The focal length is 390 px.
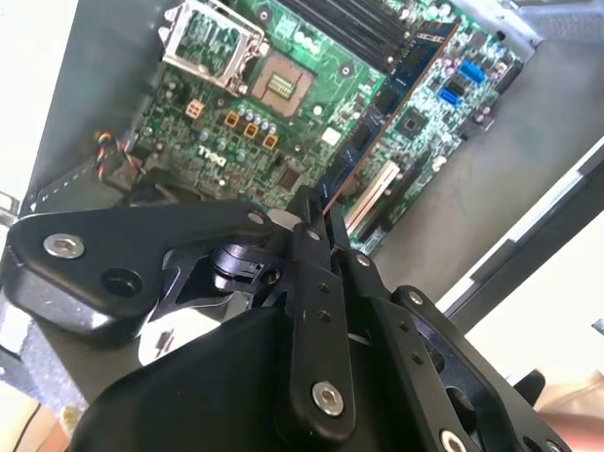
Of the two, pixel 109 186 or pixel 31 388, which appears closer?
pixel 31 388

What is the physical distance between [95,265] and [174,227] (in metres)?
0.024

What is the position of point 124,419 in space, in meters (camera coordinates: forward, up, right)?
(0.053, -0.027, -0.024)

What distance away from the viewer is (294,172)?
35.2 cm

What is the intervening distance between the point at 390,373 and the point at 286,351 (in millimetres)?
22

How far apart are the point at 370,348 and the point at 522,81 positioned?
303 millimetres

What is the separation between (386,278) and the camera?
34.9 cm

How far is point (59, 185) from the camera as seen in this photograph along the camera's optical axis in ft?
0.800

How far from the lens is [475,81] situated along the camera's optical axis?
0.309m

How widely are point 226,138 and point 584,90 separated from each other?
0.864 ft

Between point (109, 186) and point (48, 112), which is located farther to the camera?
point (109, 186)

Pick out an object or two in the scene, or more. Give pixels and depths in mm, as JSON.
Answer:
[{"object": "ram", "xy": [385, 111], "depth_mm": 143}]

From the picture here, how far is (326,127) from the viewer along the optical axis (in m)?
0.332

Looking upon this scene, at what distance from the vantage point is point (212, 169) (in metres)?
0.351

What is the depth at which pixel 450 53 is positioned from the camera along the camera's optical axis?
0.302 meters

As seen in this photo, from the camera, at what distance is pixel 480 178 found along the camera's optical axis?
29.4cm

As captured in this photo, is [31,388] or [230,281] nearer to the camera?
[31,388]

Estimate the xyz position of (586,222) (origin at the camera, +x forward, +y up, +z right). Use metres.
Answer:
(0.198, 0.002, 0.147)
